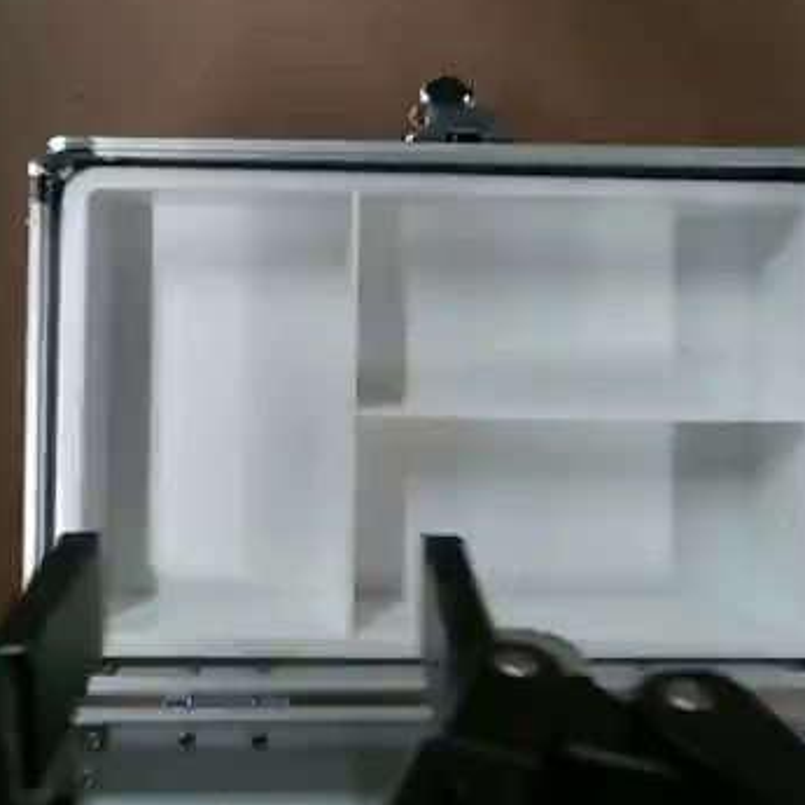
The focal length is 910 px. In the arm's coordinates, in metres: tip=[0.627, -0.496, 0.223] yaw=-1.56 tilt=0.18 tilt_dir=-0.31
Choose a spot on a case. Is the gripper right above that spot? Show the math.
Case: at (591, 360)
Where the gripper would land: (270, 450)
Gap right in the picture ≈ 0.106 m
Gap up in the picture ≈ 0.029 m
Picture right, in the arm's axes = (cos(yaw), sin(yaw)) = (cos(-1.56), sin(-1.56)) = (0.011, -1.000)
Picture up, in the arm's axes = (-sin(yaw), cos(yaw)) = (1.000, 0.011)
Move = gap right × picture right + gap up × picture up = 0.106 × (0.011, -1.000) + 0.029 × (1.000, 0.011) = (0.030, -0.106) m
Target = tip + move = (0.627, -0.496) + (0.030, -0.106) = (0.657, -0.602) m
Length of the move = √(0.030² + (-0.106)²) = 0.110 m
Lined up (within 0.02 m)? 0.110 ≥ 0.02, so no
